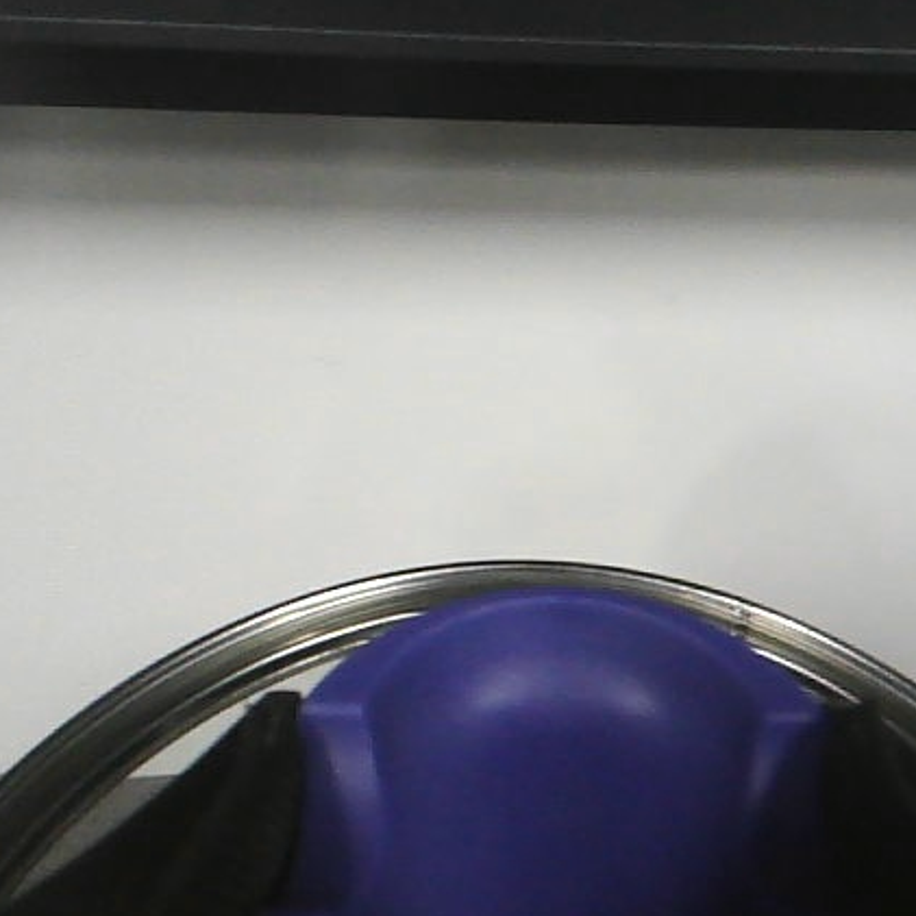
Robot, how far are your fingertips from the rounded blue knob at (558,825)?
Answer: I estimate 0.5 centimeters.
